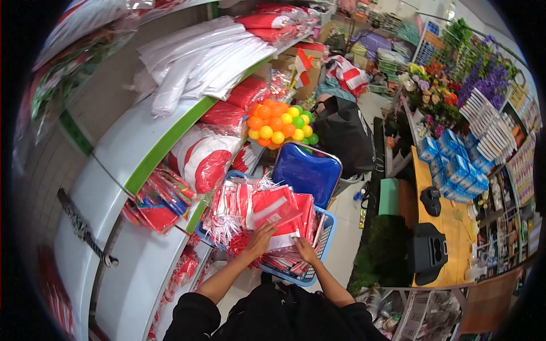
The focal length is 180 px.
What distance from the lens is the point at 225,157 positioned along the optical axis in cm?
65.4

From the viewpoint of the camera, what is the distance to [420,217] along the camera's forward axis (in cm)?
77.5

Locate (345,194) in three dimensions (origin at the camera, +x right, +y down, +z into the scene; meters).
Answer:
(0.629, 0.219, 1.592)

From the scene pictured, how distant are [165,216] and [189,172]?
0.191 m

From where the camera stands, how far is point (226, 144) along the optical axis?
667 mm

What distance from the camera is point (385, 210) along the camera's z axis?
4.189 ft

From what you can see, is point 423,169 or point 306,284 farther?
point 423,169

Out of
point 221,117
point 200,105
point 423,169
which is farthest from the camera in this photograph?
point 423,169

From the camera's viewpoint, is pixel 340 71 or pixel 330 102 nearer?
pixel 330 102

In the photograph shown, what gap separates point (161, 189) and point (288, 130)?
57.4 cm

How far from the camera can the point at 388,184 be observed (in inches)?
56.37

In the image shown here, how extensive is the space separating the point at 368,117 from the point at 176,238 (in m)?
2.729

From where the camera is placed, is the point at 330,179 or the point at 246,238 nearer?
the point at 246,238

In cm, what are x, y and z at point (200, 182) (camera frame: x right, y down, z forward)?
(-29.2, 3.8, 59.7)

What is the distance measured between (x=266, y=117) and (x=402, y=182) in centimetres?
138.4

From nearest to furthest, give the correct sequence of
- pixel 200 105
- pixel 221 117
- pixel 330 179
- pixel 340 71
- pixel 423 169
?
pixel 200 105
pixel 221 117
pixel 330 179
pixel 423 169
pixel 340 71

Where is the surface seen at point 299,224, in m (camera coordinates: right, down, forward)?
(0.087, 0.231, 0.744)

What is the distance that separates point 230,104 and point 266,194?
1.502ft

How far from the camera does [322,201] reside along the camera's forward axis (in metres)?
0.931

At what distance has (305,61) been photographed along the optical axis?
105.5 cm

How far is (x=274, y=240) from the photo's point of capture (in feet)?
2.318

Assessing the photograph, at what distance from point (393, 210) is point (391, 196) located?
0.146 m

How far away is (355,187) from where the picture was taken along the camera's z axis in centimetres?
157.0
